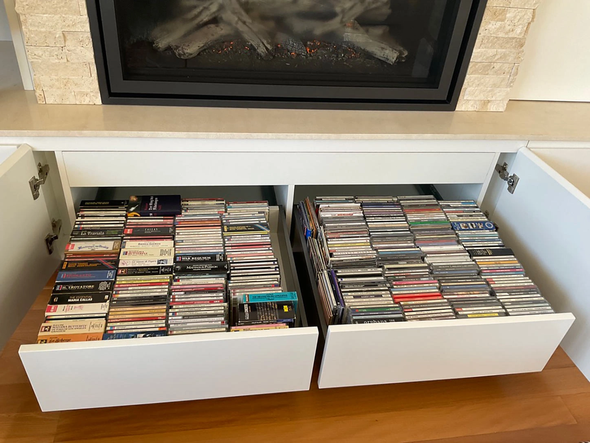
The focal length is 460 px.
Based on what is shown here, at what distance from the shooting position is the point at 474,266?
1240mm

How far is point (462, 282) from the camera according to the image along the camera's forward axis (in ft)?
3.92

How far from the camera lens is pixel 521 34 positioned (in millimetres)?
1415

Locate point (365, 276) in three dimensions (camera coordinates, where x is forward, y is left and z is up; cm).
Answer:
(119, -18, -14)

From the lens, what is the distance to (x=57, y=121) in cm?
124

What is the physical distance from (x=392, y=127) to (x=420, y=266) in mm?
430

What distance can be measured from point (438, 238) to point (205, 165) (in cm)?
70

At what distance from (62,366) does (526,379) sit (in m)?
1.16

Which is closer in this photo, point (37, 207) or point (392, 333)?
point (392, 333)

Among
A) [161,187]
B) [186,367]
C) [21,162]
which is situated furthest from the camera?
[161,187]

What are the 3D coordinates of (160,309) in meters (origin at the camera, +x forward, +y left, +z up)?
(1.06, 0.31, -0.20)

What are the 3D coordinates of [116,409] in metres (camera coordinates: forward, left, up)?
(1.12, 0.43, -0.45)

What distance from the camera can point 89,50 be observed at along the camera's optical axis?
1.28m

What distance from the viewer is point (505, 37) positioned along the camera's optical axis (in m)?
1.42

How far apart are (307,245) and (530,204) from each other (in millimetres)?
671

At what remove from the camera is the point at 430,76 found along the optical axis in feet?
4.92

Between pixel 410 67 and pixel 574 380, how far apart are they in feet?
3.41

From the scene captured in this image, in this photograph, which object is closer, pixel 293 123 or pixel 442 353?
pixel 442 353

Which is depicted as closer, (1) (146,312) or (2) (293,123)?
(1) (146,312)

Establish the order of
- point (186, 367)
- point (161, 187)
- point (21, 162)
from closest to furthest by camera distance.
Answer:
point (186, 367), point (21, 162), point (161, 187)

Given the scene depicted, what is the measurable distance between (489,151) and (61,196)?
1.32 meters

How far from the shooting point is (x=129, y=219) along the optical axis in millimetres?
1297

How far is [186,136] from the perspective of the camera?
125 centimetres
